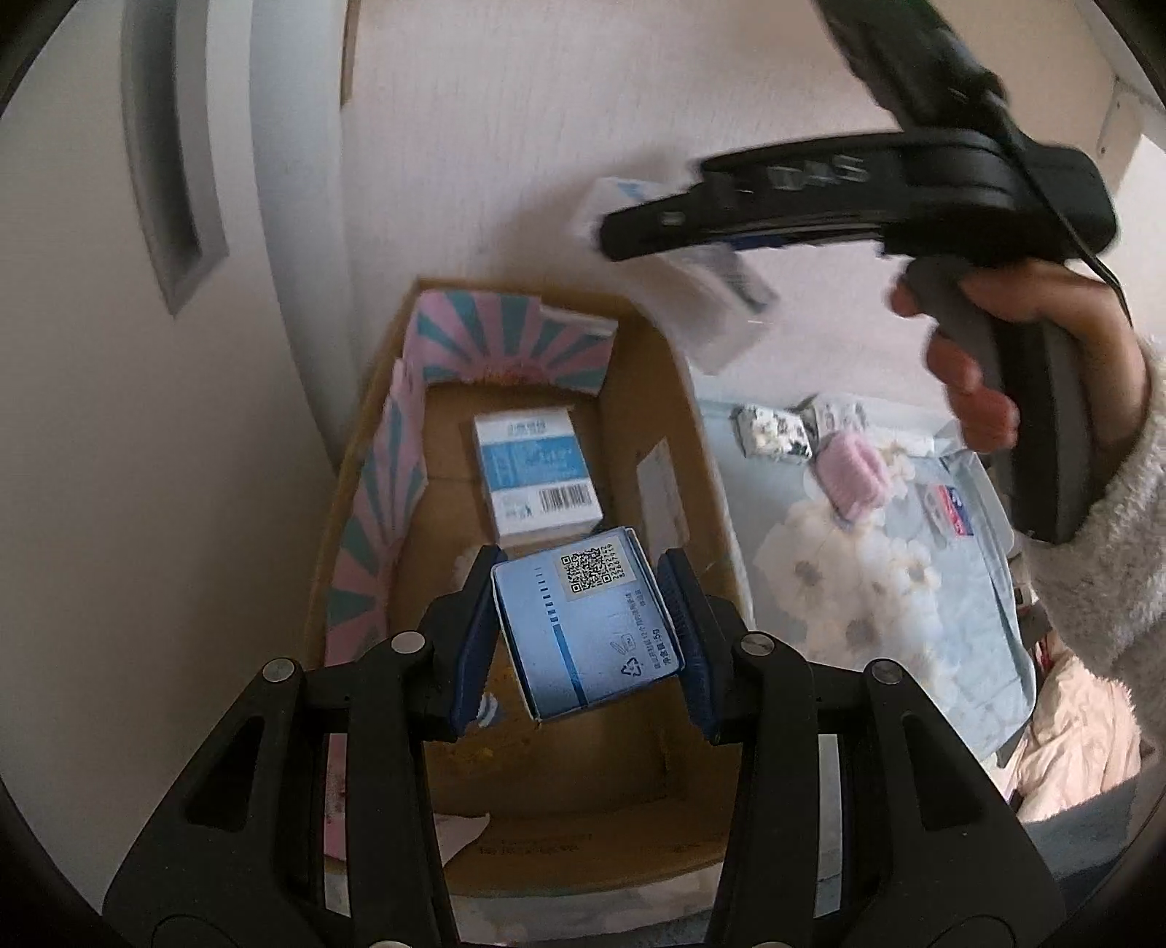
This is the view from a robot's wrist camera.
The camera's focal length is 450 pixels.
What is the camera-relative position of the card, in inches, with the axes x right, y up, z forward? -> (16.6, -1.6, 15.2)
Provide the 3D position vector of the QR code in the camera's frame, axes x right, y up, z forward, in inches. -> (0.1, -0.8, 4.0)
